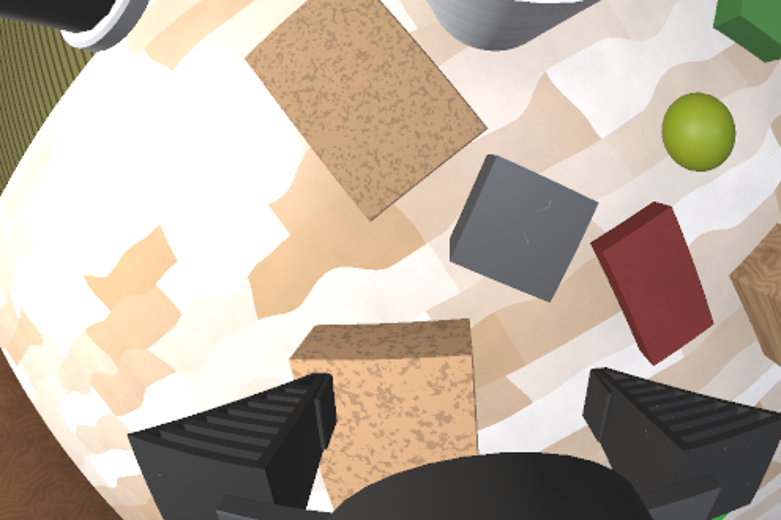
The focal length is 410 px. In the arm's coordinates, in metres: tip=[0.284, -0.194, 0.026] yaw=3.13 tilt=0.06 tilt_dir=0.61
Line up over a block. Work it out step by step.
Block: pixel (519, 227)
Where the gripper would land: (459, 294)
Gap right in the image ≈ 0.021 m
Gap up in the image ≈ 0.044 m
Image right, in the arm's axes = (cos(yaw), sin(yaw)) = (cos(3.13), sin(3.13)) = (-1.000, 0.012)
Image up, in the arm's axes = (-sin(yaw), cos(yaw)) = (-0.012, -1.000)
Move = gap right × image right + gap up × image up = 0.021 × (-1.000, 0.012) + 0.044 × (-0.012, -1.000) = (-0.022, -0.044) m
Target = tip + move = (0.284, -0.194) + (-0.022, -0.044) = (0.262, -0.238) m
Distance to move = √((-0.022)² + (-0.044)²) = 0.049 m
Already lined up (within 0.02 m)? 0.049 ≥ 0.02, so no
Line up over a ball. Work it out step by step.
Ball: pixel (698, 131)
Where the gripper would land: (459, 294)
Gap right in the image ≈ 0.108 m
Gap up in the image ≈ 0.086 m
Image right, in the arm's axes = (cos(yaw), sin(yaw)) = (cos(3.13), sin(3.13)) = (-1.000, 0.012)
Image up, in the arm's axes = (-sin(yaw), cos(yaw)) = (-0.012, -1.000)
Move = gap right × image right + gap up × image up = 0.108 × (-1.000, 0.012) + 0.086 × (-0.012, -1.000) = (-0.109, -0.085) m
Target = tip + move = (0.284, -0.194) + (-0.109, -0.085) = (0.175, -0.279) m
Distance to move = √((-0.109)² + (-0.085)²) = 0.138 m
Already lined up (within 0.02 m)? 0.138 ≥ 0.02, so no
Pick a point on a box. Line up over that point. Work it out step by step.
Box: pixel (392, 397)
Where the gripper would land: (459, 294)
Gap right in the image ≈ -0.031 m
Gap up in the image ≈ -0.037 m
Image right, in the arm's axes = (cos(yaw), sin(yaw)) = (cos(3.13), sin(3.13)) = (-1.000, 0.012)
Image up, in the arm's axes = (-sin(yaw), cos(yaw)) = (-0.012, -1.000)
Move = gap right × image right + gap up × image up = -0.031 × (-1.000, 0.012) + (-0.037) × (-0.012, -1.000) = (0.031, 0.037) m
Target = tip + move = (0.284, -0.194) + (0.031, 0.037) = (0.315, -0.157) m
Distance to move = √(0.031² + 0.037²) = 0.048 m
Already lined up (within 0.02 m)? 0.048 ≥ 0.02, so no
